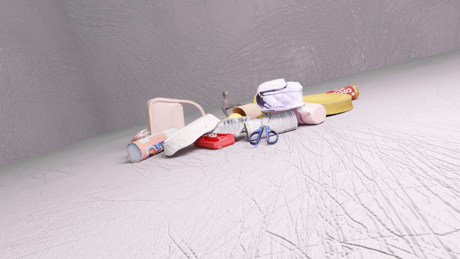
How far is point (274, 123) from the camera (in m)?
0.922
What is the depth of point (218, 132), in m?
1.186
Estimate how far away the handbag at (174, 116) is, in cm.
133.3
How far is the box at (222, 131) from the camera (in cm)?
105.2
